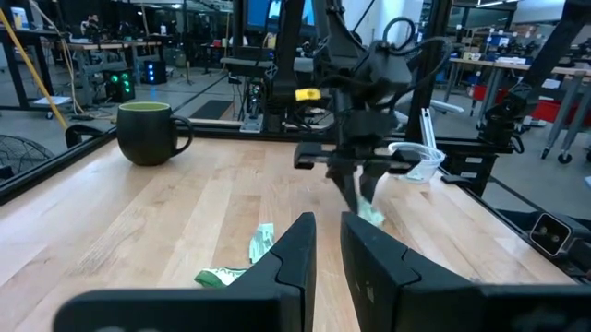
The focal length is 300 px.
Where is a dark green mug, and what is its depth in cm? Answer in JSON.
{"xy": [146, 125], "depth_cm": 51.7}
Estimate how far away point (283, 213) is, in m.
0.440
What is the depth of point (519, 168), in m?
2.761
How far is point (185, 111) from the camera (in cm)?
326.5
